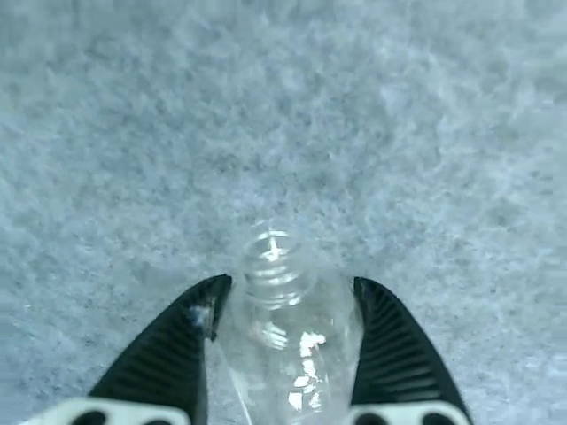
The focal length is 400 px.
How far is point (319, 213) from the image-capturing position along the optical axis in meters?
0.12

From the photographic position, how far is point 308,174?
112mm

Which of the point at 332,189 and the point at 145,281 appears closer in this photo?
the point at 332,189

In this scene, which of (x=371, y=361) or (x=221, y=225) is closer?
(x=371, y=361)

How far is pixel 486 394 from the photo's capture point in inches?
5.96

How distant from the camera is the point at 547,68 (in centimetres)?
8.8

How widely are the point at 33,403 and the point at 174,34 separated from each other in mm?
209

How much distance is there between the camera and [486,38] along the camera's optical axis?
87mm

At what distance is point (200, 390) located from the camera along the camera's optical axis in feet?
0.28

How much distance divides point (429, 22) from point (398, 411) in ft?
0.26

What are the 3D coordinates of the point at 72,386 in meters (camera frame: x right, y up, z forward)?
(-0.107, -0.083, 0.193)

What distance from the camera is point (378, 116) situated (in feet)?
0.33

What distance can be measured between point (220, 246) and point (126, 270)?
0.04m

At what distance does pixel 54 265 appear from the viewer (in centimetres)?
14.9

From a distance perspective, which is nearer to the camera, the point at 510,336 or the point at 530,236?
the point at 530,236

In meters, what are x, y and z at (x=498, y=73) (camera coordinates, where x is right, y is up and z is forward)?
(0.046, 0.032, 0.090)

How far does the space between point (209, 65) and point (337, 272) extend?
0.231 ft
